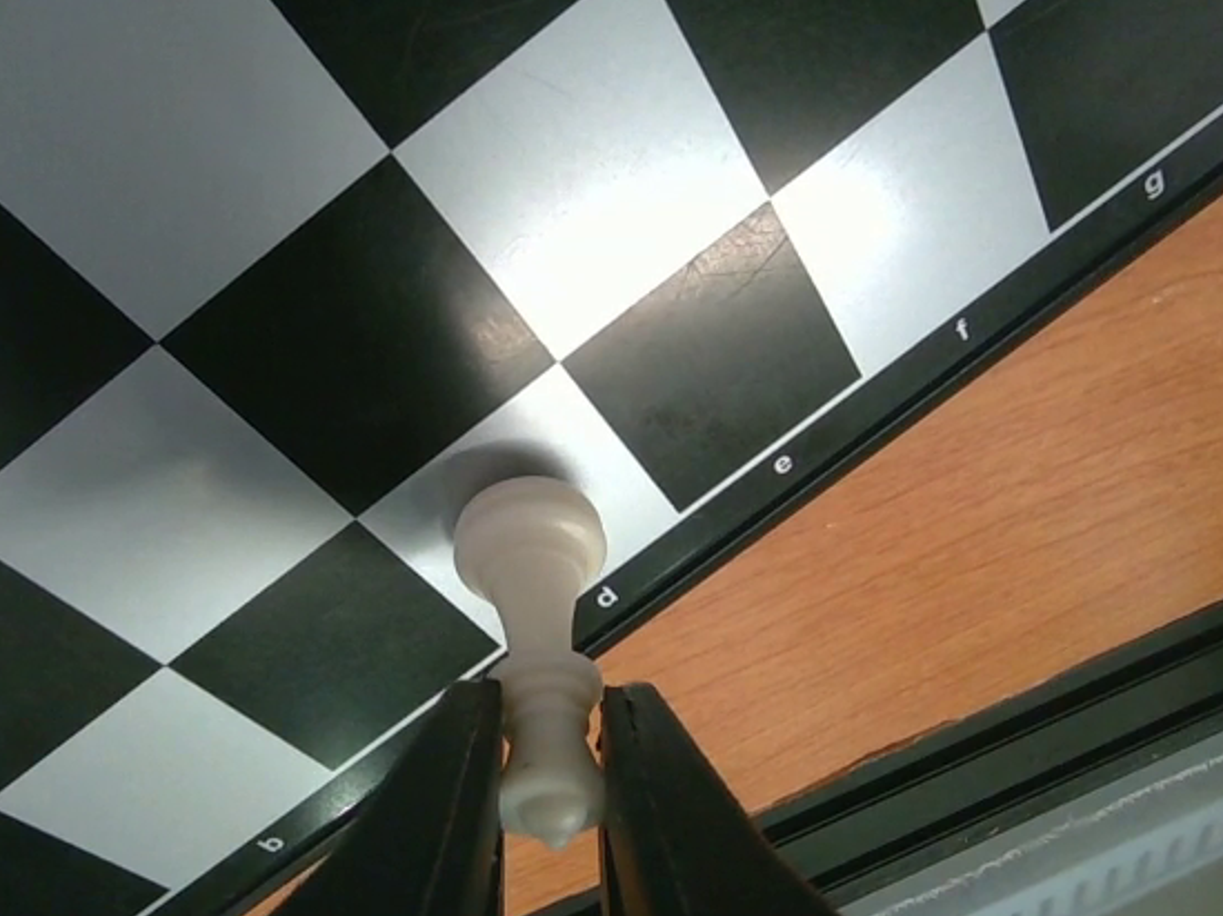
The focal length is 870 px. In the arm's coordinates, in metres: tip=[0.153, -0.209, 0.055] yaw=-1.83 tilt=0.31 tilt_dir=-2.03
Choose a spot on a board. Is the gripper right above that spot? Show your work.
Board: pixel (279, 216)
Going straight down, the gripper lands at: (554, 736)
Error right in the image: about -0.020 m
Error up in the image: about 0.053 m
Image right, in the arm's axes = (cos(yaw), sin(yaw)) = (cos(-1.83), sin(-1.83)) = (-0.256, -0.967)
Image up, in the arm's axes = (-sin(yaw), cos(yaw)) = (0.967, -0.256)
Move = error right * image right + error up * image up = -0.020 * (-0.256, -0.967) + 0.053 * (0.967, -0.256) = (0.056, 0.006) m
New position = tip + move = (0.153, -0.209) + (0.056, 0.006) = (0.209, -0.203) m
Distance to move = sqrt(0.056^2 + 0.006^2) = 0.056 m
Lined up (within 0.02 m)? 0.056 >= 0.02, so no
